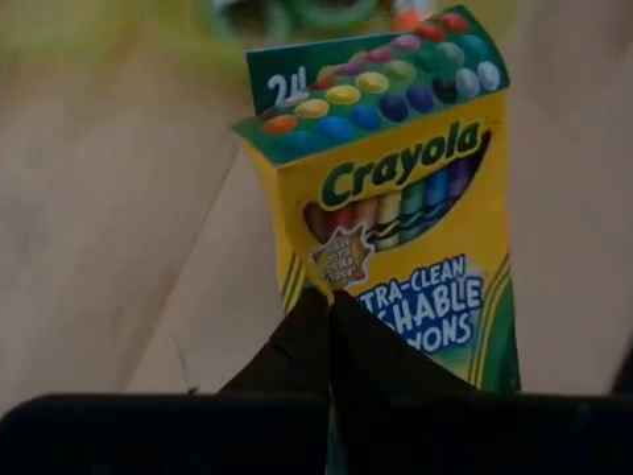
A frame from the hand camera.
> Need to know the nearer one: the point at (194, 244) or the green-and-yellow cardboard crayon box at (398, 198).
The green-and-yellow cardboard crayon box at (398, 198)
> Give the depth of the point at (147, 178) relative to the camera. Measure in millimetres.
177 mm
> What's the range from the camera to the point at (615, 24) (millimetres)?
206 mm
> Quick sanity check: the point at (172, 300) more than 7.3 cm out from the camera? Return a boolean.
True
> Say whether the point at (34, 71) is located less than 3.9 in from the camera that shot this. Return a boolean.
False
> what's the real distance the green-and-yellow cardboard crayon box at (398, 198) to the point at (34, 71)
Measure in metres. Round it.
0.16 m
